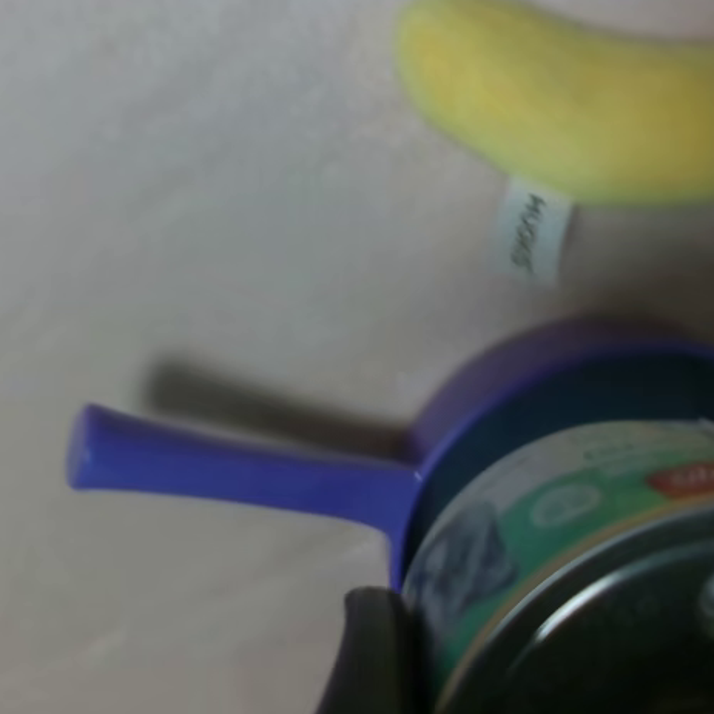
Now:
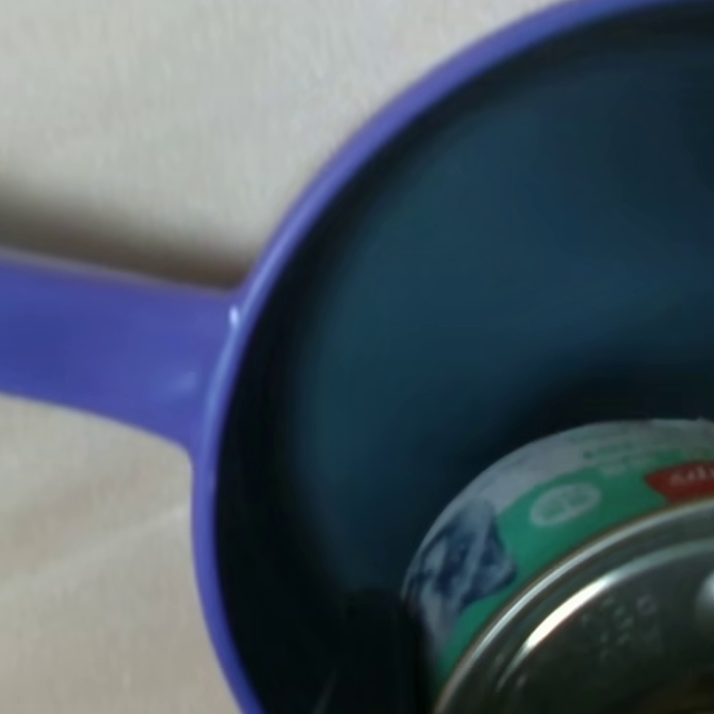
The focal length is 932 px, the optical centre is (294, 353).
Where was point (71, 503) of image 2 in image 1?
[305, 531]
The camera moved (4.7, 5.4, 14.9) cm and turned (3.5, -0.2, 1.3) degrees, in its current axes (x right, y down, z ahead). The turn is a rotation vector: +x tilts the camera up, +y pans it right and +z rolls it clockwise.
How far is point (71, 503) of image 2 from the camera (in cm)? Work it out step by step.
Match in image 1: (305, 531)
Lens distortion: small
Corrected for the turn = (305, 531) rotated by (-3.5, 0.2, -1.3) degrees = (313, 590)
Shift in x = 313 - 71 = 242 px
Pixels from centre = 313 - 294 = 19 px
Depth = (focal length * move right - pixels from centre * move ahead) / shift = (932 * 4.7 - 19 * 14.9) / 242 = (4380.4 - 283.1) / 242 = 4097.3 / 242 = 16.9 cm
